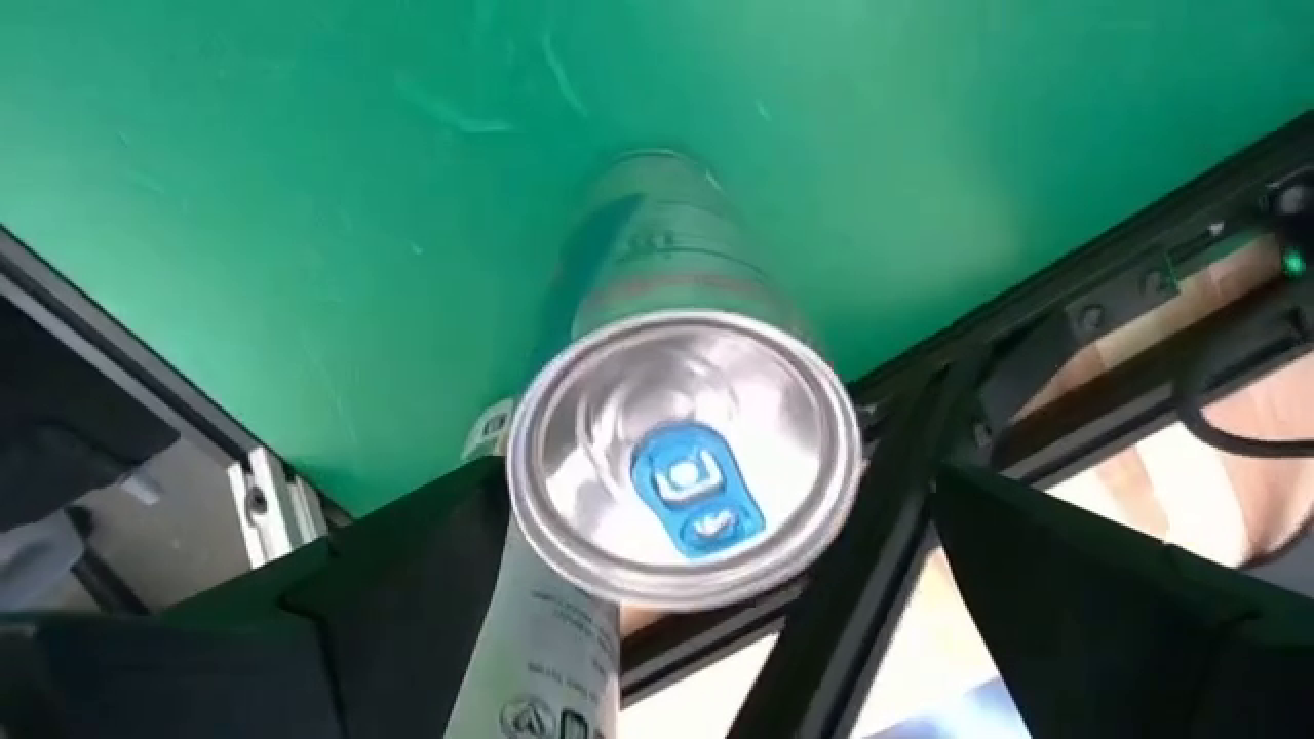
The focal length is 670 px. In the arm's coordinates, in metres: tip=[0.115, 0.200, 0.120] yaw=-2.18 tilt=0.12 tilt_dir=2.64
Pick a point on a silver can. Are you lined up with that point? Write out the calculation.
Silver can: pixel (686, 442)
Going straight down, the gripper lands at: (730, 486)
Error right in the picture ≈ -0.008 m
Error up in the picture ≈ 0.014 m
Picture right, in the arm's axes = (cos(yaw), sin(yaw)) = (cos(-2.18), sin(-2.18)) = (-0.572, -0.820)
Picture up, in the arm's axes = (-sin(yaw), cos(yaw)) = (0.820, -0.572)
Move = error right × picture right + error up × picture up = -0.008 × (-0.572, -0.820) + 0.014 × (0.820, -0.572) = (0.016, -0.001) m
Goal = tip + move = (0.115, 0.200) + (0.016, -0.001) = (0.131, 0.199) m
Length of the move = √(0.016² + (-0.001)²) = 0.016 m
Lined up (within 0.02 m)? 0.016 < 0.02, so yes
